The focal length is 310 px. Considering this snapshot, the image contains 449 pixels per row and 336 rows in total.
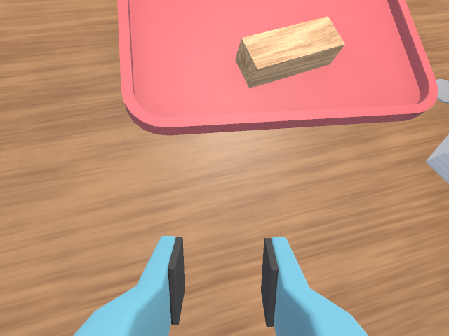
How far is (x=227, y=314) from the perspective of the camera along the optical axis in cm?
19.2

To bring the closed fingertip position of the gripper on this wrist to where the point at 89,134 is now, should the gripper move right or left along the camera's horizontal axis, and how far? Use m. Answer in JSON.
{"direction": "left", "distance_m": 0.094}

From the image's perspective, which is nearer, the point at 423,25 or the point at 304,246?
the point at 304,246

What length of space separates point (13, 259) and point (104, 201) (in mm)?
60

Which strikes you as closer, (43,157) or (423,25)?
(43,157)

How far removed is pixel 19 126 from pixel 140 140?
8.0 centimetres

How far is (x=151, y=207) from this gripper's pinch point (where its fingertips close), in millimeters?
112

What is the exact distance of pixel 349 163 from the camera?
0.781 feet

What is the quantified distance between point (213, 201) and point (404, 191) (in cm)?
14.9

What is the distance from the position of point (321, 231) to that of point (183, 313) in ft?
0.354

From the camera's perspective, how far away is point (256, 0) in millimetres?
271

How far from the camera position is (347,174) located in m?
0.235

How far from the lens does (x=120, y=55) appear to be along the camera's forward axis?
221 millimetres

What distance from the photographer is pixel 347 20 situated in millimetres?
280

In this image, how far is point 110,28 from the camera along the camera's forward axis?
0.797 feet

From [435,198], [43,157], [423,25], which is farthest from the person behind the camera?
[423,25]

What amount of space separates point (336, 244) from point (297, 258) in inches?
1.21

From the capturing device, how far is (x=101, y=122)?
218mm

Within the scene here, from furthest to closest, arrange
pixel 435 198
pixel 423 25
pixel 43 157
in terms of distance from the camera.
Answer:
pixel 423 25 > pixel 435 198 > pixel 43 157

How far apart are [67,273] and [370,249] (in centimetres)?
20.3

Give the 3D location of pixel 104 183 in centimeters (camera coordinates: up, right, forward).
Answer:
(-1.1, -8.0, 20.5)

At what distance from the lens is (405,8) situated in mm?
282

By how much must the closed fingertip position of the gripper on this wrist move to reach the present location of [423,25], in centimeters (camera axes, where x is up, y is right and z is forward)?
(17.2, 19.5, 19.4)

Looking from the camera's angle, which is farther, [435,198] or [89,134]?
[435,198]

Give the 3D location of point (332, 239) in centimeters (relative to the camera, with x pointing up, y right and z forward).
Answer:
(-5.1, 7.6, 21.7)

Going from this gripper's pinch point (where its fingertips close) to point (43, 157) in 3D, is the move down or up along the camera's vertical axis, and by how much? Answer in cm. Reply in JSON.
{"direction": "up", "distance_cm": 4.0}

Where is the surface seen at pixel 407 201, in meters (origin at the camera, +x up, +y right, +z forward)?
(-0.026, 0.140, 0.235)
